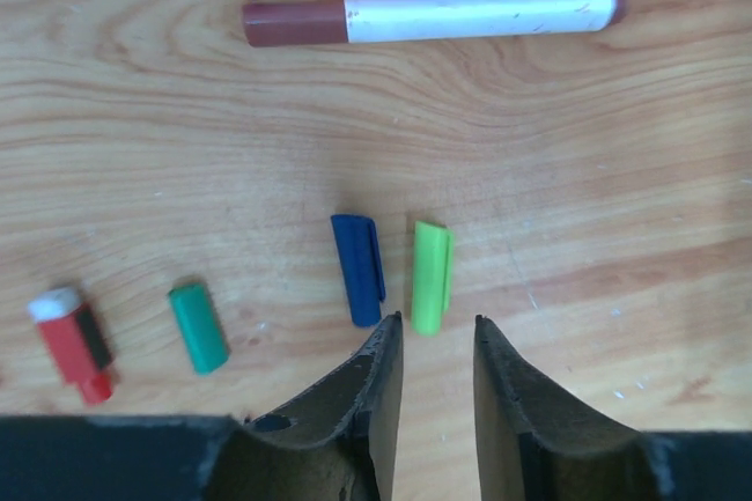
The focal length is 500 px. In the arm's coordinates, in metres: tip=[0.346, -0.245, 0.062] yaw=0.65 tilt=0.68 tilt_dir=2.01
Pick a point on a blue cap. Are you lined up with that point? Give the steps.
Blue cap: at (354, 229)
Spot straight below the gripper: (423, 295)
Error right in the picture ≈ -0.024 m
Error up in the picture ≈ 0.025 m
Picture right, in the arm's axes = (cos(yaw), sin(yaw)) = (cos(0.65), sin(0.65)) = (0.796, 0.605)
Picture up, in the arm's axes = (-sin(yaw), cos(yaw)) = (-0.605, 0.796)
Move = error right · picture right + error up · picture up = -0.024 · (0.796, 0.605) + 0.025 · (-0.605, 0.796) = (-0.034, 0.005) m
New position = tip + move = (0.346, -0.245) + (-0.034, 0.005) = (0.312, -0.240) m
Length of the move = √((-0.034)² + 0.005²) = 0.034 m
Lined up (within 0.02 m)? 0.034 ≥ 0.02, so no
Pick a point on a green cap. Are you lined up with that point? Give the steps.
Green cap: at (433, 237)
Spot straight below the gripper: (423, 295)
Error right in the picture ≈ 0.003 m
Error up in the picture ≈ 0.022 m
Picture right, in the arm's axes = (cos(yaw), sin(yaw)) = (cos(0.65), sin(0.65)) = (0.796, 0.605)
Picture up, in the arm's axes = (-sin(yaw), cos(yaw)) = (-0.605, 0.796)
Move = error right · picture right + error up · picture up = 0.003 · (0.796, 0.605) + 0.022 · (-0.605, 0.796) = (-0.011, 0.019) m
New position = tip + move = (0.346, -0.245) + (-0.011, 0.019) = (0.335, -0.226) m
Length of the move = √((-0.011)² + 0.019²) = 0.022 m
Lined up (within 0.02 m)? 0.022 ≥ 0.02, so no
